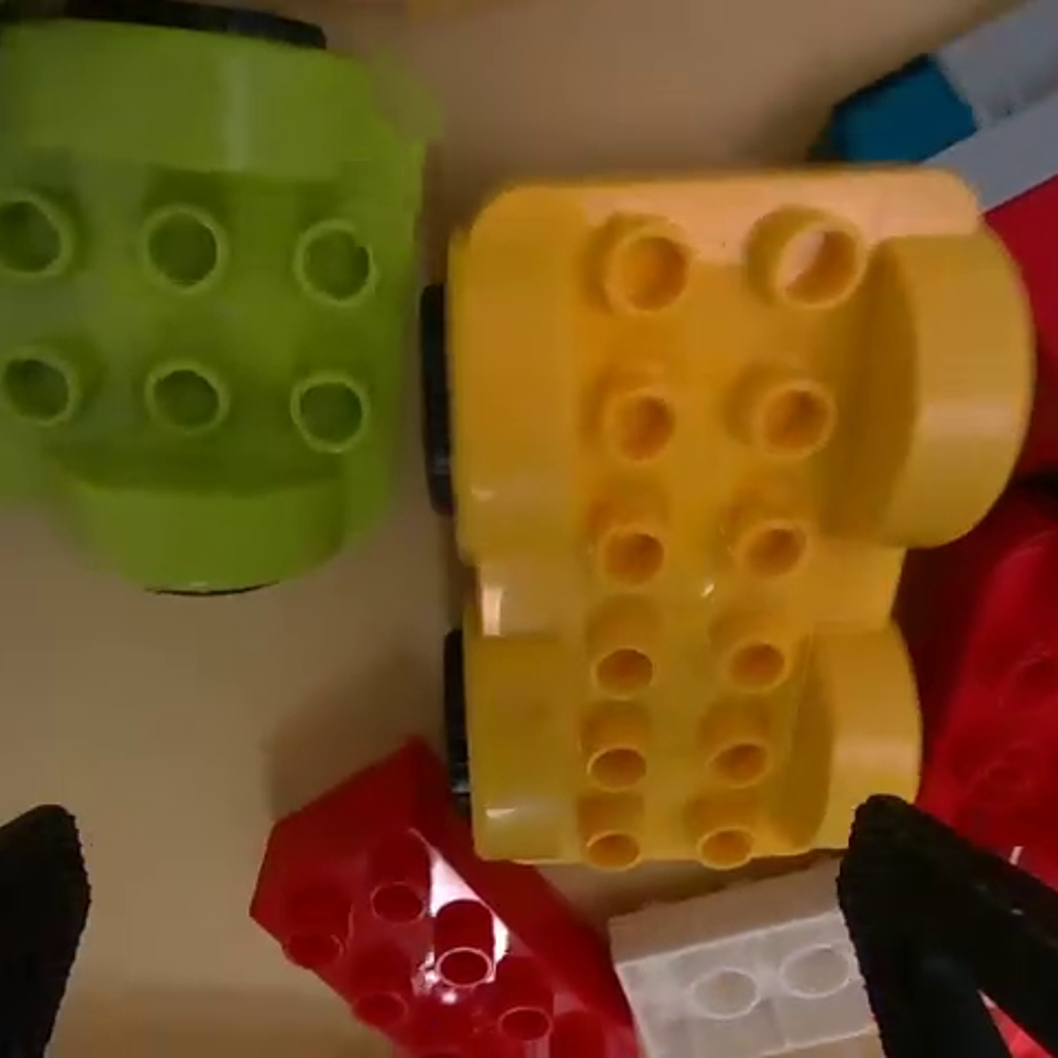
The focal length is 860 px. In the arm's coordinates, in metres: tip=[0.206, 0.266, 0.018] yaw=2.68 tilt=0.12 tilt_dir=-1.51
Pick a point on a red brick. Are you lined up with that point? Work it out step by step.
Red brick: at (444, 913)
Spot straight below the gripper: (472, 774)
Error right in the image ≈ -0.005 m
Error up in the image ≈ -0.037 m
Image right, in the arm's axes = (cos(yaw), sin(yaw)) = (cos(2.68), sin(2.68)) = (-0.895, 0.445)
Image up, in the arm's axes = (-sin(yaw), cos(yaw)) = (-0.445, -0.895)
Move = error right × image right + error up × image up = -0.005 × (-0.895, 0.445) + (-0.037) × (-0.445, -0.895) = (0.021, 0.031) m
Target = tip + move = (0.206, 0.266) + (0.021, 0.031) = (0.227, 0.297) m
Distance to move = √(0.021² + 0.031²) = 0.037 m
Lined up (within 0.02 m)? 0.037 ≥ 0.02, so no
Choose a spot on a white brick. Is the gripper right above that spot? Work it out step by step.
White brick: at (750, 970)
Spot straight below the gripper: (472, 774)
Error right in the image ≈ 0.046 m
Error up in the image ≈ -0.054 m
Image right, in the arm's axes = (cos(yaw), sin(yaw)) = (cos(2.68), sin(2.68)) = (-0.895, 0.445)
Image up, in the arm's axes = (-sin(yaw), cos(yaw)) = (-0.445, -0.895)
Move = error right × image right + error up × image up = 0.046 × (-0.895, 0.445) + (-0.054) × (-0.445, -0.895) = (-0.017, 0.069) m
Target = tip + move = (0.206, 0.266) + (-0.017, 0.069) = (0.189, 0.335) m
Distance to move = √((-0.017)² + 0.069²) = 0.071 m
Lined up (within 0.02 m)? 0.071 ≥ 0.02, so no
